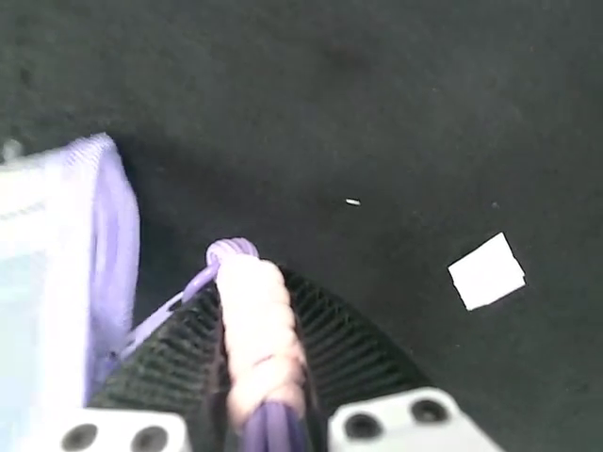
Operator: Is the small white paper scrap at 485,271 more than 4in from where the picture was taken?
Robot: yes
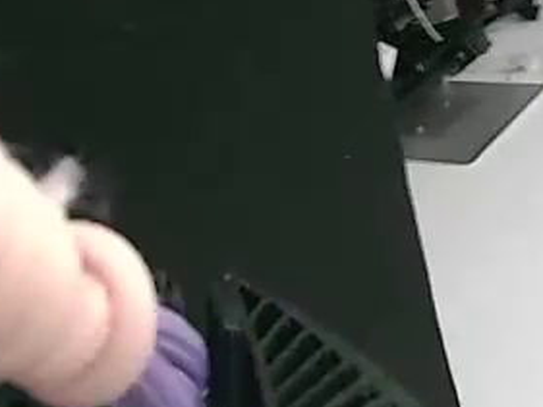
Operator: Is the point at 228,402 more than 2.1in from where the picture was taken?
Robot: yes
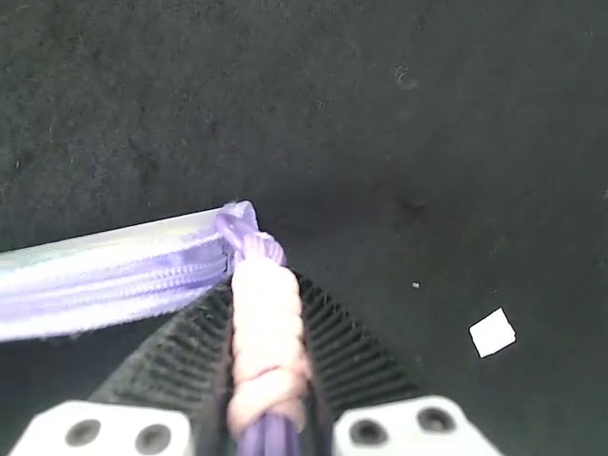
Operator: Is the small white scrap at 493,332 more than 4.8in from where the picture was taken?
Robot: yes
